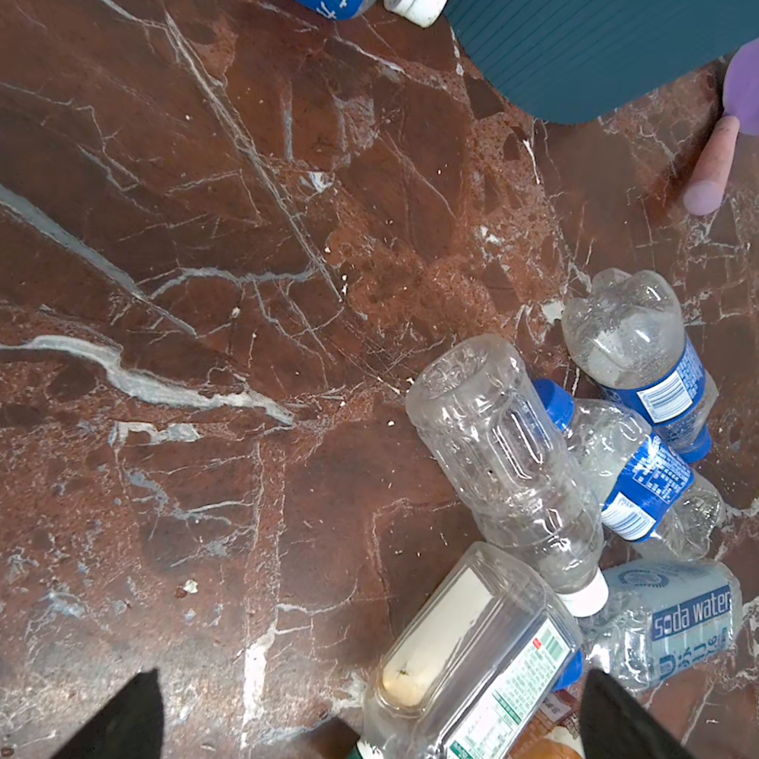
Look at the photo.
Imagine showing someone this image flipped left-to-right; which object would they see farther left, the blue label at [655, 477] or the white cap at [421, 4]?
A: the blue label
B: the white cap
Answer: A
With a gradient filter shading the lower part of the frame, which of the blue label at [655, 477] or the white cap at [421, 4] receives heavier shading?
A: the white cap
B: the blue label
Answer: B
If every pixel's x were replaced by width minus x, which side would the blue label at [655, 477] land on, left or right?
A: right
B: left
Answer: B
